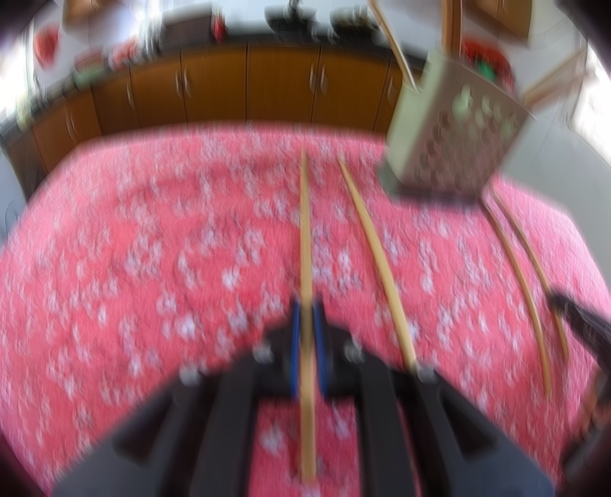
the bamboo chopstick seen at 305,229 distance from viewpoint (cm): 16.2
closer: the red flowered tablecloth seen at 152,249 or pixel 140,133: red flowered tablecloth seen at 152,249
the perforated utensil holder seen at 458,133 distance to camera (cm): 14.8
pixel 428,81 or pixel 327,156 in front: pixel 428,81
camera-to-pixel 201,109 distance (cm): 109.7
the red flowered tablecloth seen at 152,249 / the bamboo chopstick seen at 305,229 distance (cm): 11.1
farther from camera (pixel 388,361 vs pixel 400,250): pixel 400,250
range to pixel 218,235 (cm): 15.5
